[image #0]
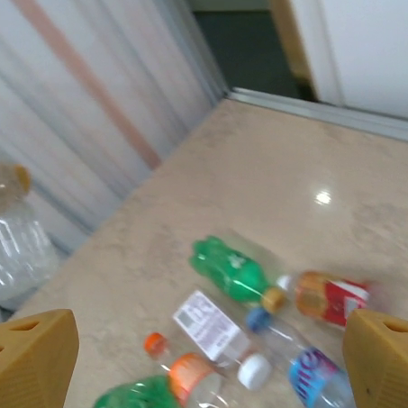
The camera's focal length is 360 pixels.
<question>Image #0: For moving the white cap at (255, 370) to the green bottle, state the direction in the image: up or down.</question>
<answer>up</answer>
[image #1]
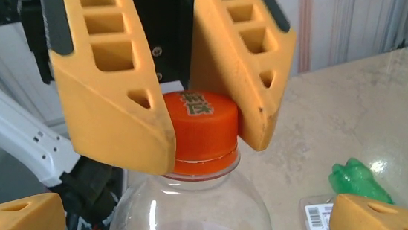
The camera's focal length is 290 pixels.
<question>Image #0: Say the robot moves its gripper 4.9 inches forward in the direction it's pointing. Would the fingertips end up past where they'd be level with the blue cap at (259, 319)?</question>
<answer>Nope.</answer>
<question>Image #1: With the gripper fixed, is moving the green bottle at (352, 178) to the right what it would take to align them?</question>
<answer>Nope.</answer>
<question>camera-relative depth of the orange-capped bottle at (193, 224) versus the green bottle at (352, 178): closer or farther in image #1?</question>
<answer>closer</answer>
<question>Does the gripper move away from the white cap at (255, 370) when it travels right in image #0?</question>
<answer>Nope.</answer>
